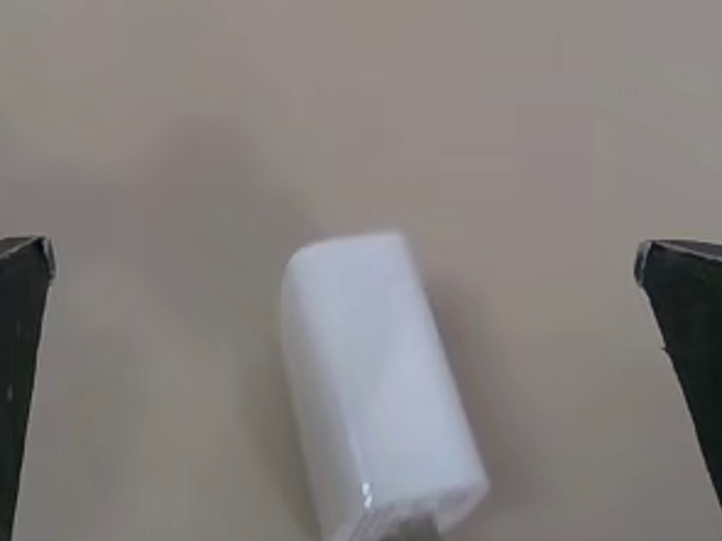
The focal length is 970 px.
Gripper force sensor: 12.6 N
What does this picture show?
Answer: A slightly blurry, glossy, block-shaped object lies on a plain surface, with dark gripper fingers at the left and right edges.
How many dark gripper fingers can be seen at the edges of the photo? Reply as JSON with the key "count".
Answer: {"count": 2}
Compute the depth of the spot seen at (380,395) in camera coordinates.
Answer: 17.3cm
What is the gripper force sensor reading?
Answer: The gripper force sensor reads 12.6 N.
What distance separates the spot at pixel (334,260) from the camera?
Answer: 18.5cm
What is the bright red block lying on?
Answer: The block is white, not red, and it is lying on a plain greyish-beige surface.
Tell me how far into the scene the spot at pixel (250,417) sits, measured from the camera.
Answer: 18.6cm
